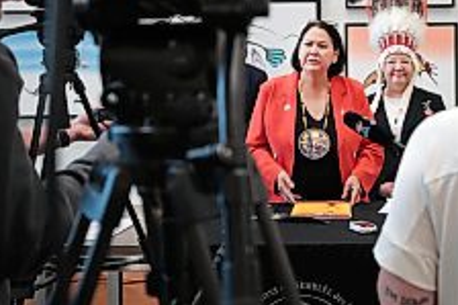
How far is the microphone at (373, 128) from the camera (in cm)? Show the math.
Edge pixels: (343, 116), (403, 146)
Physical span across the view: about 18.9 cm
Apparent span = sqrt((403 - 343)^2 + (146 - 116)^2) = 67 px
Focal length: about 820 px
Depth = focal length * physical span / apparent span = 820 * 18.9 / 67 = 231.3 cm
